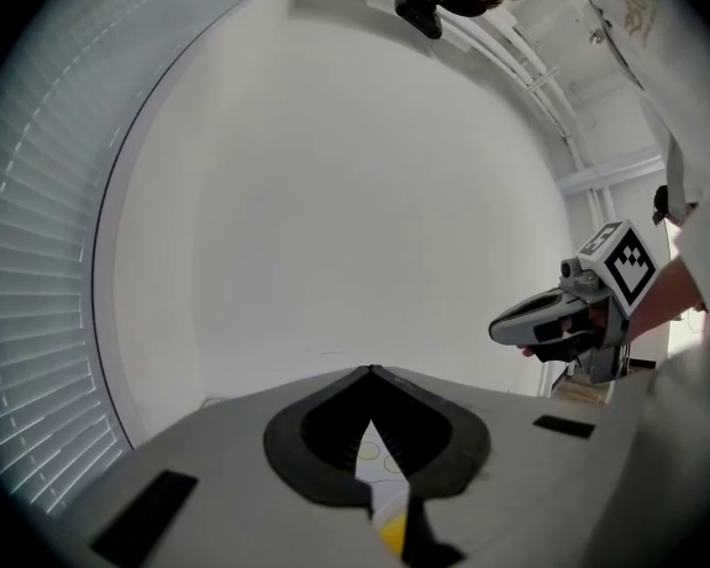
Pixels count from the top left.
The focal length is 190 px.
shallower of pixel <500, 369> and pixel <200, 320>: Pixel <200, 320>.
pixel <283, 172> observed depth: 48.1 centimeters.
distance camera to pixel <271, 243>: 47.5 centimeters.
pixel <468, 329> range from camera: 65.1 centimeters.
distance camera to pixel <458, 150>: 67.6 centimeters.
